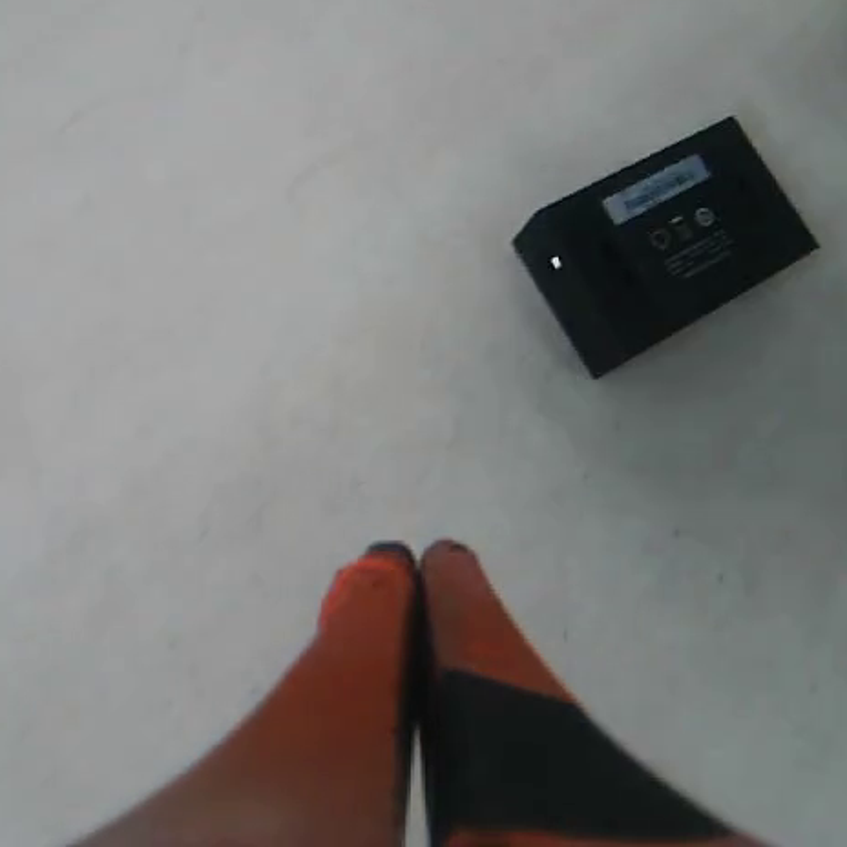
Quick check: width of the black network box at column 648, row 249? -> Edge to edge, the black network box at column 648, row 249 spans 4.9 centimeters.
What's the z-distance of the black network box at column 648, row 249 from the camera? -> The black network box at column 648, row 249 has a depth from the camera of 26.7 centimeters.
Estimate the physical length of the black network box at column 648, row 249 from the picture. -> The overall length of the black network box at column 648, row 249 works out to 8.3 centimeters.
